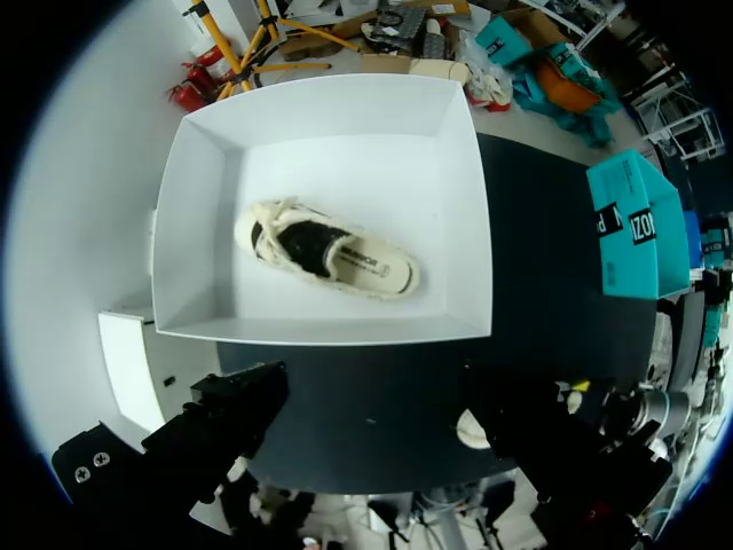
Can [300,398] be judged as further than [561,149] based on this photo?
No

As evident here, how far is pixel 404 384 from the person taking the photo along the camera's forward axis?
346mm

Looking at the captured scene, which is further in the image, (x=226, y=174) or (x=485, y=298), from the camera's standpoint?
(x=226, y=174)

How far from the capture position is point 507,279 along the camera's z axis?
0.348 metres

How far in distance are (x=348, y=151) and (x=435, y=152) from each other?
0.455 feet

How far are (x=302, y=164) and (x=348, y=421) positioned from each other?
1.366ft

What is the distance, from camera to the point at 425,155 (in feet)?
1.119

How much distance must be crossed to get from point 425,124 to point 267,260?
29.9 cm

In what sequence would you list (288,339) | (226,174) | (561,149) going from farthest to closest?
(561,149)
(226,174)
(288,339)

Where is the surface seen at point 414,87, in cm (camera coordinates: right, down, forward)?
(4.9, -23.8, 22.3)

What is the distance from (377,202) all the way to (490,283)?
0.206 meters

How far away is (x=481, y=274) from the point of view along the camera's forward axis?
0.225m

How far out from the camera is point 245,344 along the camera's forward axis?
342 millimetres

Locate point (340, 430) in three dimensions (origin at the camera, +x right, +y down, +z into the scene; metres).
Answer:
(-0.055, 0.246, 0.345)

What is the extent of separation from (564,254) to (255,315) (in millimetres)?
548

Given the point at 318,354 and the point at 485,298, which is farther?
the point at 318,354

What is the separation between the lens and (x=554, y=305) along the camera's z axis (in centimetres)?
35.0

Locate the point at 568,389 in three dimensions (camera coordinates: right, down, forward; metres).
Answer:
(0.400, 0.219, 0.340)

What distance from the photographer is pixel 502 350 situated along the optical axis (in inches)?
13.72

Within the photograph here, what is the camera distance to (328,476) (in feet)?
1.139

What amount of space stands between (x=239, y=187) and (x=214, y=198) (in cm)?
4.8

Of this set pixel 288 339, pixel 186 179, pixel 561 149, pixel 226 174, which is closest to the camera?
pixel 288 339

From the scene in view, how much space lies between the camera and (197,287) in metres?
0.292
